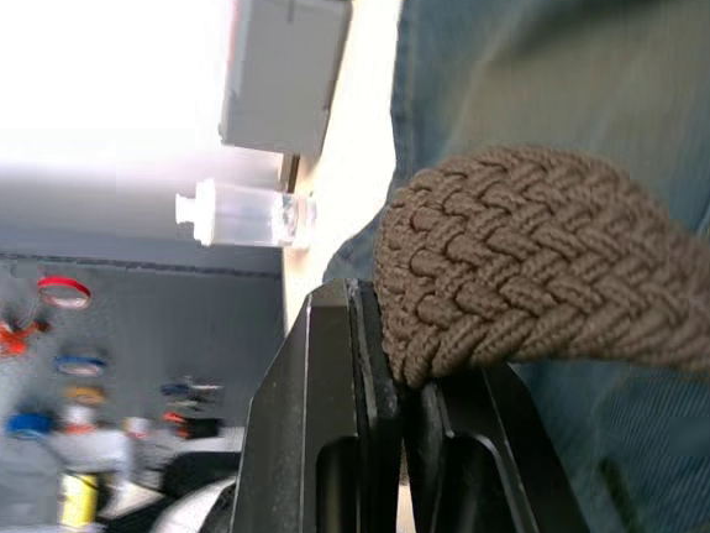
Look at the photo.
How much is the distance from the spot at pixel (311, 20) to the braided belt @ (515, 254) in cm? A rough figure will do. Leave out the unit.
57

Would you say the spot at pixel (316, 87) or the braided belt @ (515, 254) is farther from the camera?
spot at pixel (316, 87)

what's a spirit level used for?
it's used to check whether a surface is perfectly horizontal or vertical.

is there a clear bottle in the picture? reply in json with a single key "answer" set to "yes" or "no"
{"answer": "yes"}

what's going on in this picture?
a black gripper is holding a brown braided strap over some blue denim, with a clear bottle, a grey box and a cluttered background off to the side.

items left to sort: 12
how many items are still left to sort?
there are 12 items left to sort.

